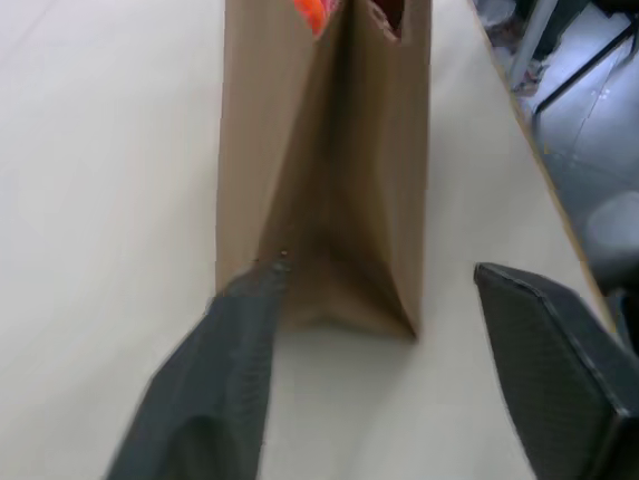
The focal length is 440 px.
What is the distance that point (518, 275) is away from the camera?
0.082 metres

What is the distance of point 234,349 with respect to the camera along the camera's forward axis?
0.065m

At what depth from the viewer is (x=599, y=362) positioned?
0.059m

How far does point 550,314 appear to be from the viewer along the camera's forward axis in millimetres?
68

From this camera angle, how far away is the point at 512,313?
8.1cm

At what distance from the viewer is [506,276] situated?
0.272ft

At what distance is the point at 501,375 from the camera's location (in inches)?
3.37

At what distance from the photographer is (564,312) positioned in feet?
0.224

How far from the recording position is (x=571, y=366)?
62 millimetres
